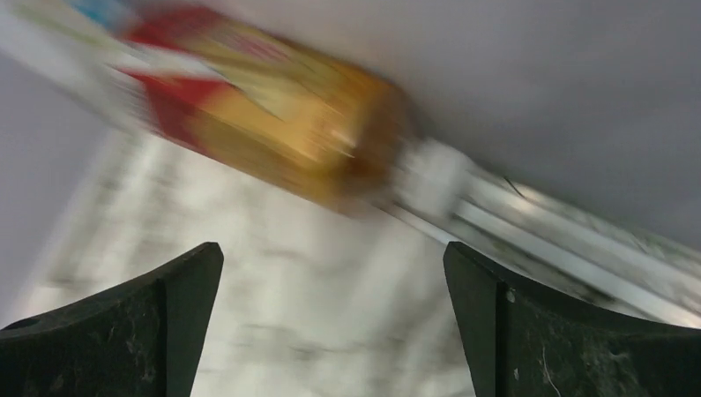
Comparing the spot at pixel (66, 322) and the spot at pixel (106, 245), the more distant object is the spot at pixel (106, 245).
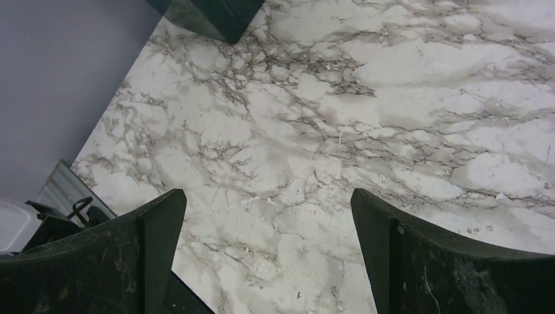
Comparing the spot at pixel (532, 212) and the spot at pixel (250, 84), the more distant object is the spot at pixel (250, 84).
